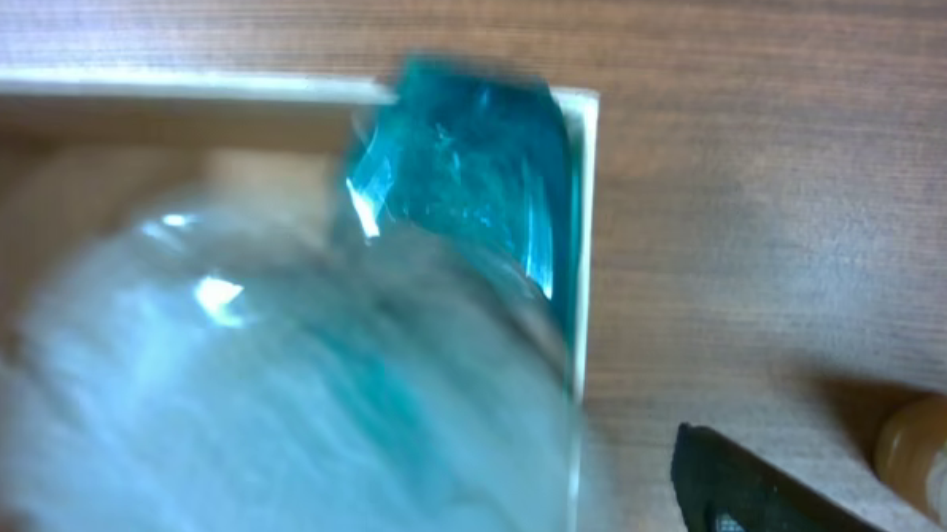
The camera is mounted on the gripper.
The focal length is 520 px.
> How far into the scene is the bottle @ column 936, row 440, counting from the camera?
a) 18 cm b) 10 cm
a)
> How far to the left or right of where the gripper is pointing is the bottle @ column 936, row 440?
a) 16 cm to the left b) 16 cm to the right
b)
